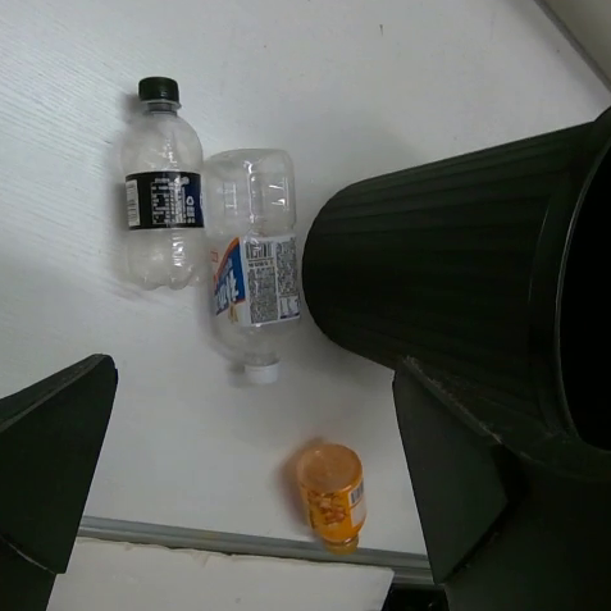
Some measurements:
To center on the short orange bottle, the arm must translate right.
